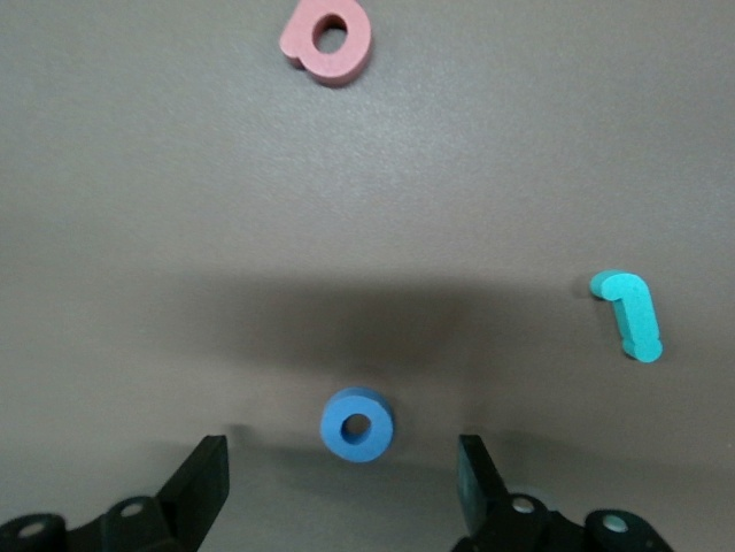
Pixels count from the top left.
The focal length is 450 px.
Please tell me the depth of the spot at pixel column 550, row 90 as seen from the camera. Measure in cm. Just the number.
14.2

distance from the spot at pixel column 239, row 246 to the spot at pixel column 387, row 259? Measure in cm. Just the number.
5.0

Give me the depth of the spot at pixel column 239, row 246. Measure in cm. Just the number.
15.1

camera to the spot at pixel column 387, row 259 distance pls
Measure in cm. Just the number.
15.1

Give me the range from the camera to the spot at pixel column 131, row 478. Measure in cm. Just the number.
16.3

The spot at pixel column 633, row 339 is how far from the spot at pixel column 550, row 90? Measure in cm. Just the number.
8.5

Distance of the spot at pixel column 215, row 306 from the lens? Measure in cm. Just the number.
15.4

